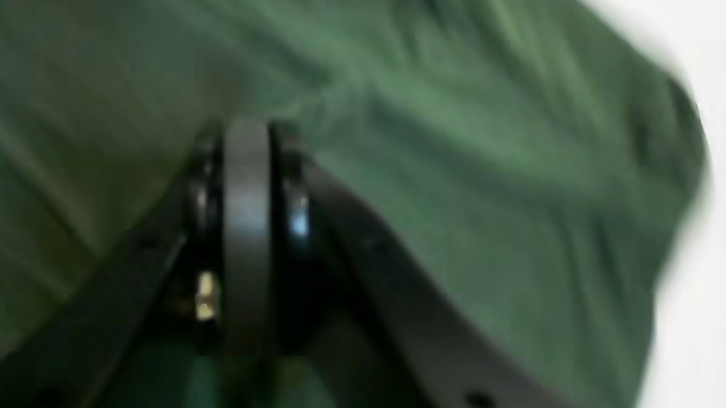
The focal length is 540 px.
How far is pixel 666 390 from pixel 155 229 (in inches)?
13.64

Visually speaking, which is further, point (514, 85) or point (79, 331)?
point (514, 85)

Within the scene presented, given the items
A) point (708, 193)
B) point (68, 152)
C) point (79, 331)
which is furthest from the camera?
point (708, 193)

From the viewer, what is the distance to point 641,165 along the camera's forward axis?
0.366 metres

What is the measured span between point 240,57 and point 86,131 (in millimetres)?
98

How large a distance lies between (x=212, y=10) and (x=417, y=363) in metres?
0.290

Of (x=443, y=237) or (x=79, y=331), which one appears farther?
(x=443, y=237)

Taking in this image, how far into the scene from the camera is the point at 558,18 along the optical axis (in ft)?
1.211

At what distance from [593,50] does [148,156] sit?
0.924 feet

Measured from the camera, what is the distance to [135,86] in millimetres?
289

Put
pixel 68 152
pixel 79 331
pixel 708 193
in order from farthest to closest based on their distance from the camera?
pixel 708 193 > pixel 68 152 > pixel 79 331

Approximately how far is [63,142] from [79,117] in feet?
0.054

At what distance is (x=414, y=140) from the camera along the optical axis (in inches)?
12.82

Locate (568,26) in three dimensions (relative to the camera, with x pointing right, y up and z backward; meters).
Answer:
(0.125, 0.112, -0.370)

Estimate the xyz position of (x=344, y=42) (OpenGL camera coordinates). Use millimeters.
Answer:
(-12, 96, -325)

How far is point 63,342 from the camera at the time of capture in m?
0.058

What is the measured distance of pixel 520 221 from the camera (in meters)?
0.339

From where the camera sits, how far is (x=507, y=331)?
0.325 metres

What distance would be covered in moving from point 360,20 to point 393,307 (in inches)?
11.38

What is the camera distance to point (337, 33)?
0.326 meters

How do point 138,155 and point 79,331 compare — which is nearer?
point 79,331

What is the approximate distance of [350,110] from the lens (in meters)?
0.315

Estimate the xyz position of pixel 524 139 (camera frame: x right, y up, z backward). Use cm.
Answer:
(9.3, 3.8, -34.6)
